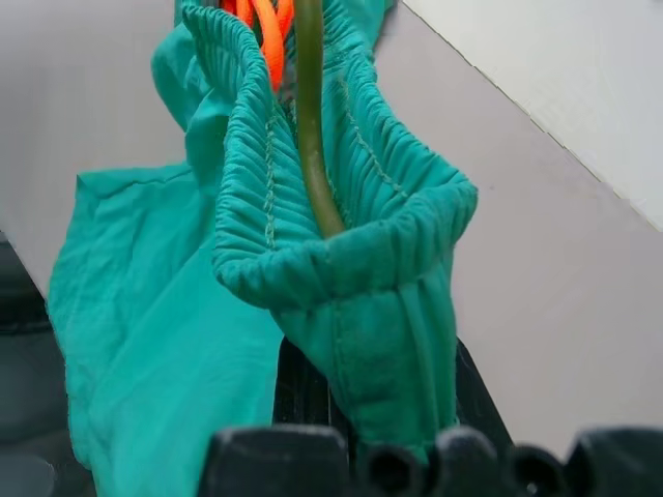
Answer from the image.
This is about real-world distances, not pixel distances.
As the crow flies, the spot at pixel (569, 431) to the spot at pixel (41, 89) is 18.6 in.
As the crow flies, the spot at pixel (476, 120) to the spot at pixel (442, 31) is 3.9 in.
As the crow flies, the spot at pixel (127, 246) to the spot at pixel (110, 151) is 3.5 in.
Looking at the spot at pixel (127, 246) and the spot at pixel (476, 120), the one further back is the spot at pixel (476, 120).
Of the spot at pixel (442, 31) and the spot at pixel (381, 397), the one nearer the lens is the spot at pixel (381, 397).
From the viewpoint of this photo, the spot at pixel (110, 151) is 12.3 in away.
The camera depth at the spot at pixel (41, 89) is 13.1 in.
The distance between the camera and the spot at pixel (569, 431) comes out to 10.6 in.
